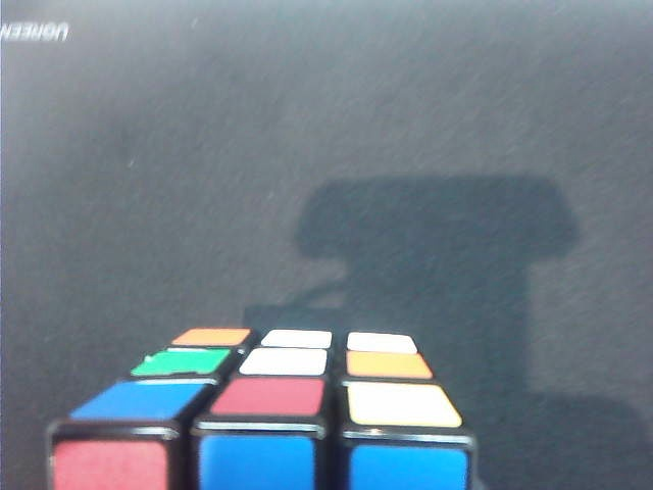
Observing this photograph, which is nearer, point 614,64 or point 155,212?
point 614,64

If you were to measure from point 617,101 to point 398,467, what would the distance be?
0.131 meters

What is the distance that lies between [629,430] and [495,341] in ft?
0.130

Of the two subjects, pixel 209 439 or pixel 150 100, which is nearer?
pixel 209 439

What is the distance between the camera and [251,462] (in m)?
0.068

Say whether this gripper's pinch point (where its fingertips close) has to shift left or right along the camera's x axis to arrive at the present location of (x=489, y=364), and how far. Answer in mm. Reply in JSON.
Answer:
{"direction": "right", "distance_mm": 54}

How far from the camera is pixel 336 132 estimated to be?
16.1 centimetres

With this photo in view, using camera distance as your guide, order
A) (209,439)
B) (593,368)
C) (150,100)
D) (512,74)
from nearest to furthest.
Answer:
(209,439) → (593,368) → (512,74) → (150,100)

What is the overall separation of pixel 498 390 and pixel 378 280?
0.153 ft

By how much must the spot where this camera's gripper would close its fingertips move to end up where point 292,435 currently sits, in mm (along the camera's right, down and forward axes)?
(3, -9, -28)

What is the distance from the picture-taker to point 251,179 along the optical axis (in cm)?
16.4

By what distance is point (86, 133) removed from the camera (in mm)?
185

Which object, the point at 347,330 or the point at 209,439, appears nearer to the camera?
the point at 209,439

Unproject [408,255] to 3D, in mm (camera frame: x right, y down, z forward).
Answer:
(24, 4, 146)

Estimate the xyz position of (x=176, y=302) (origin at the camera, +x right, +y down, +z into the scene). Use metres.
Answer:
(-0.054, 0.021, 0.161)

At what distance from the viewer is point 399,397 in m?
0.080

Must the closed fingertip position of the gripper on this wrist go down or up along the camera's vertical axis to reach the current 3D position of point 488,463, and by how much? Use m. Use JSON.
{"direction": "down", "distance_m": 0.024}

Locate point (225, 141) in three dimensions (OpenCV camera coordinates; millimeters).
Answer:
(-39, -37, 170)

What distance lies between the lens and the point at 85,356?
6.51 inches

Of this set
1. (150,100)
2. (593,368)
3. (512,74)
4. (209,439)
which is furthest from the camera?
(150,100)

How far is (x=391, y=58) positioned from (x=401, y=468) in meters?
0.136

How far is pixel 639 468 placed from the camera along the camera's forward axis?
0.121 m

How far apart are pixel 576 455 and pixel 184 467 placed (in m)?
0.107

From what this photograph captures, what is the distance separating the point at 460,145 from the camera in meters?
0.150

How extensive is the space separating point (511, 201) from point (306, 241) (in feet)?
0.216

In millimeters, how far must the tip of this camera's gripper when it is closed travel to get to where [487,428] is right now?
65

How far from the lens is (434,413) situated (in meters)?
0.073
